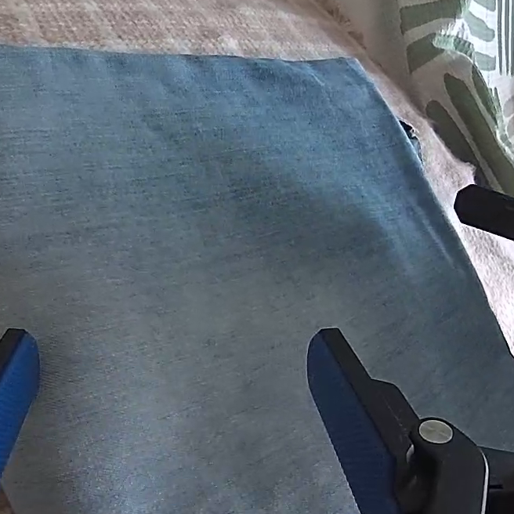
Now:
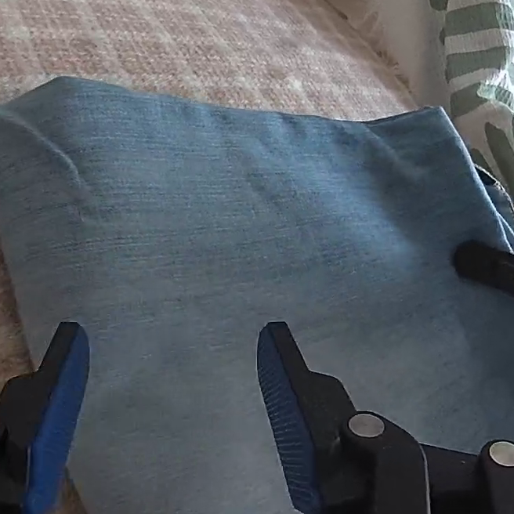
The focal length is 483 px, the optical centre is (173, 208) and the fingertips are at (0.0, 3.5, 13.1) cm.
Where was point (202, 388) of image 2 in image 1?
[100, 325]
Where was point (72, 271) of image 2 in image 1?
out of view
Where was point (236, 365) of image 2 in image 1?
[138, 300]
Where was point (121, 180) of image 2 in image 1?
[6, 126]
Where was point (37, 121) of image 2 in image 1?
out of view
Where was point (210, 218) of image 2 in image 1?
[101, 156]
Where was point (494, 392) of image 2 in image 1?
[445, 334]
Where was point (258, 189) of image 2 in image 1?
[155, 128]
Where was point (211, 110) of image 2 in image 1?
[106, 57]
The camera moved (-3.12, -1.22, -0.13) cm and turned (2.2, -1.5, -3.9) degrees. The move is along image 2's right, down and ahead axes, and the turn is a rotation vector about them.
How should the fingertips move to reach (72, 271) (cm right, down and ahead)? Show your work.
Same point in image 1: out of view, so can't triangulate
Depth by eye ≈ 13.9 cm
Right of the camera = (x − centre x) × depth ÷ focal length = (72 − 173) × 13.9 ÷ 483 = -2.9 cm
Down from the camera = (y − centre y) × depth ÷ focal length = (271 − 208) × 13.9 ÷ 483 = 1.8 cm
From the fingertips = (right, down, depth) − fingertips = (-2.9, 1.8, 13.9) − (0.0, 3.5, 13.1) = (-2.9, -1.7, 0.8) cm
Is that point where the fingertips would close? maybe
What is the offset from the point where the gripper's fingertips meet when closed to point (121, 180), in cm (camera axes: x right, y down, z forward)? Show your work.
Same point in image 1: (6, 126)
Lens distortion: too large to triangulate
Depth by eye ≈ 15.3 cm
Right of the camera = (x − centre x) × depth ÷ focal length = (121 − 173) × 15.3 ÷ 483 = -1.6 cm
Down from the camera = (y − centre y) × depth ÷ focal length = (180 − 208) × 15.3 ÷ 483 = -0.9 cm
From the fingertips = (right, down, depth) − fingertips = (-1.6, -0.9, 15.3) − (0.0, 3.5, 13.1) = (-1.6, -4.4, 2.2) cm
Is that point where the fingertips would close? no
